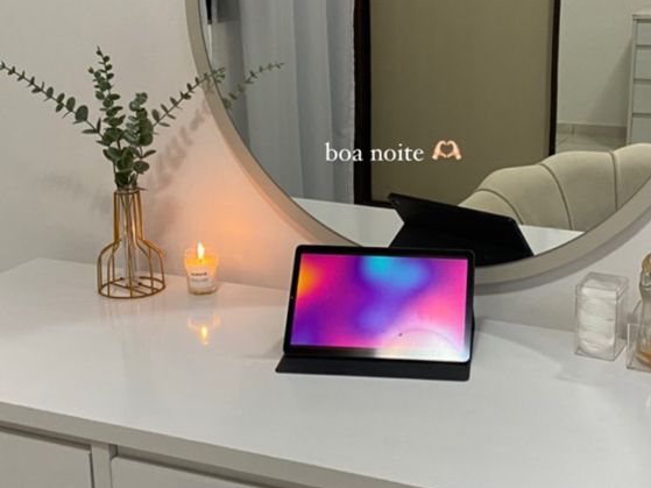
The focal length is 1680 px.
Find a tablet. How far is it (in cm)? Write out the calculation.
Pixel: (380, 312)
Edges: (287, 312), (472, 312)
Apparent size = 472 - 287 = 185 px
Real size ~ 24.6 cm
Distance from the camera = focal length * real size / apparent size = 1680 * 24.6 / 185 = 223.4 cm
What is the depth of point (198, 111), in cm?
249.3
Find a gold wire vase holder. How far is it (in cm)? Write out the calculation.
Pixel: (131, 254)
Edges: (127, 189), (131, 298)
Apparent size = sqrt((131 - 127)**2 + (298 - 189)**2) = 109 px
Real size ~ 16.2 cm
Distance from the camera = focal length * real size / apparent size = 1680 * 16.2 / 109 = 249.7 cm
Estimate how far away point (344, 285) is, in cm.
226.7
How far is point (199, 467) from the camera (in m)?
2.046
